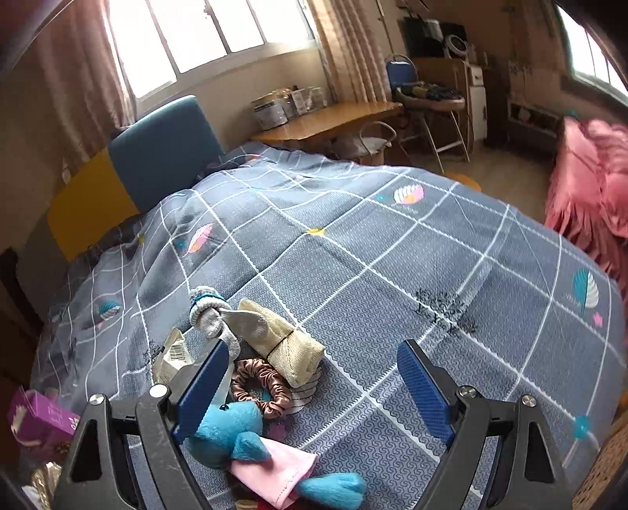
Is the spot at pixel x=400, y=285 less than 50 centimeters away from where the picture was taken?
Yes
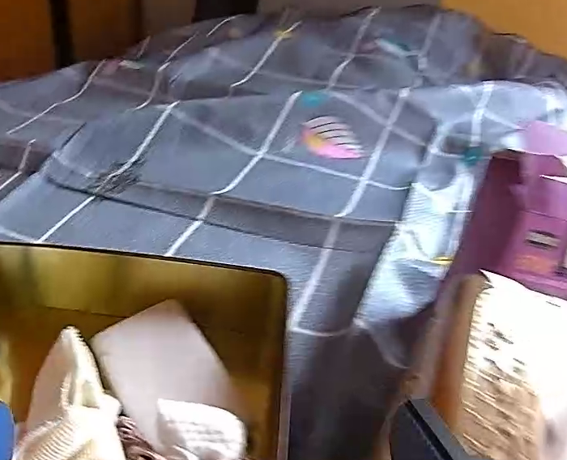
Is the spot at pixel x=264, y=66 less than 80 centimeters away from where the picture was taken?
Yes
